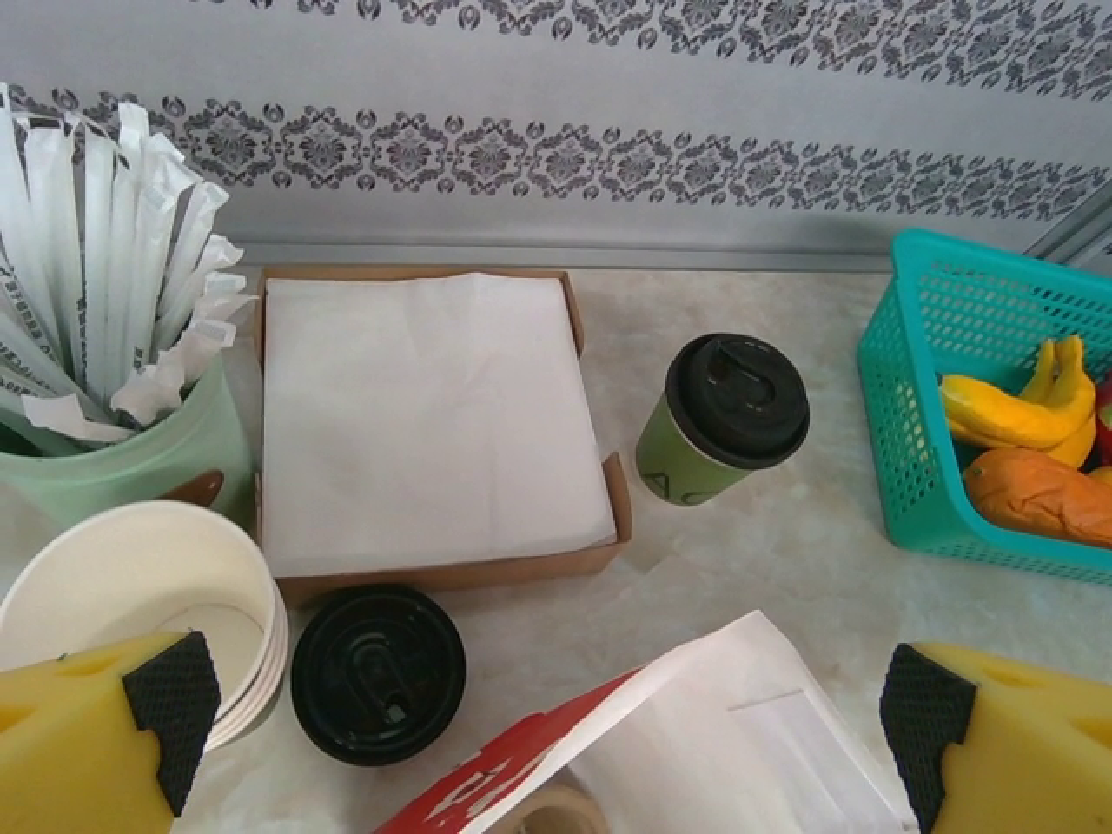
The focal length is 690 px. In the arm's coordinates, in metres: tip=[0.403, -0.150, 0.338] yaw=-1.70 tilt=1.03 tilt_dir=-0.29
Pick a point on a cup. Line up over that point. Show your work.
Cup: at (732, 416)
Going straight down, the gripper lands at: (392, 796)
Offset right in the image ≈ 0.157 m
Offset up in the image ≈ 0.184 m
Image right, in the arm's axes = (cos(yaw), sin(yaw)) = (cos(-1.70), sin(-1.70)) = (-0.129, -0.992)
Image up, in the arm's axes = (-sin(yaw), cos(yaw)) = (0.992, -0.129)
Move = offset right × image right + offset up × image up = 0.157 × (-0.129, -0.992) + 0.184 × (0.992, -0.129) = (0.162, -0.179) m
Goal = tip + move = (0.403, -0.150) + (0.162, -0.179) = (0.565, -0.329) m
Distance to move = √(0.162² + (-0.179)²) = 0.241 m
Already lined up (within 0.02 m)? 0.241 ≥ 0.02, so no
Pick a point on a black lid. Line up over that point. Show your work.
Black lid: at (379, 668)
Going straight down, the gripper lands at: (392, 796)
Offset right in the image ≈ -0.016 m
Offset up in the image ≈ 0.060 m
Image right, in the arm's axes = (cos(yaw), sin(yaw)) = (cos(-1.70), sin(-1.70)) = (-0.129, -0.992)
Image up, in the arm's axes = (-sin(yaw), cos(yaw)) = (0.992, -0.129)
Move = offset right × image right + offset up × image up = -0.016 × (-0.129, -0.992) + 0.060 × (0.992, -0.129) = (0.062, 0.008) m
Goal = tip + move = (0.403, -0.150) + (0.062, 0.008) = (0.465, -0.142) m
Distance to move = √(0.062² + 0.008²) = 0.063 m
Already lined up (within 0.02 m)? 0.063 ≥ 0.02, so no
